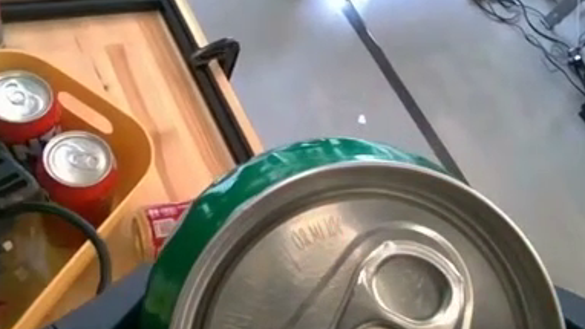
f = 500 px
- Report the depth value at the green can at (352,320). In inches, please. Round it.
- 3 in
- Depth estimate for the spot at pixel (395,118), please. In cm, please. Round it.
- 209 cm
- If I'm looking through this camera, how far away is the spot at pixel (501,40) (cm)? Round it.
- 271 cm
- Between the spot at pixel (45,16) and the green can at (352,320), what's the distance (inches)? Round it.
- 26 in
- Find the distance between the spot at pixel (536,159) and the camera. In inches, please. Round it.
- 90 in
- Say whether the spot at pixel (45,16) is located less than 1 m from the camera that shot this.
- Yes
